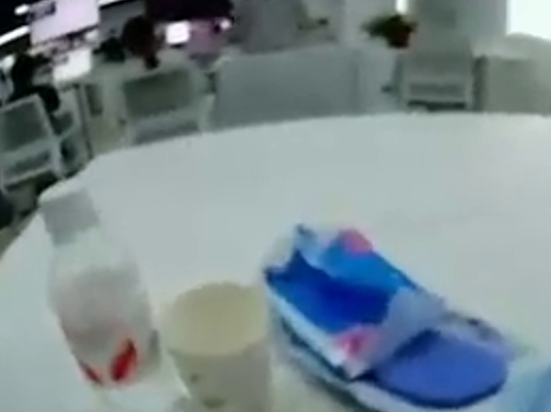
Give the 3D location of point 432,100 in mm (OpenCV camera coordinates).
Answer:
(1073, -791, 3050)

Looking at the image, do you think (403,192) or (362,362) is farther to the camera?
(403,192)

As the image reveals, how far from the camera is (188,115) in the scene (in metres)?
2.451

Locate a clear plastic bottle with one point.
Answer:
(101, 315)

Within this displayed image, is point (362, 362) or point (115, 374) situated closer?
point (115, 374)

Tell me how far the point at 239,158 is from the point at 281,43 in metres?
1.981

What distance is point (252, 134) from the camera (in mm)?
1008

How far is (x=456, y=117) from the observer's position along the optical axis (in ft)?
3.338

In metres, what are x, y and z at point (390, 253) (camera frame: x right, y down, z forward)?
(0.120, 0.049, 0.461)

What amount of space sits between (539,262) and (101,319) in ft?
1.350

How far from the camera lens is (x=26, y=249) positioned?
0.634 metres

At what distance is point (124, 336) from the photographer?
0.783 feet

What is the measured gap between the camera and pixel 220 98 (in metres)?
1.405

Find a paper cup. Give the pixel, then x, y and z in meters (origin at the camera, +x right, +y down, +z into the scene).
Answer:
(220, 353), at (-0.032, 0.080, 0.240)

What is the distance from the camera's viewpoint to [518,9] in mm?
3519

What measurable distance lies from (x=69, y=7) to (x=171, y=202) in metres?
3.191

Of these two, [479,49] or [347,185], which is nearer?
[347,185]

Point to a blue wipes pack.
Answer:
[413, 342]

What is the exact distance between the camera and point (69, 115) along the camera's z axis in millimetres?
3399

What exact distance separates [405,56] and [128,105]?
1844 millimetres
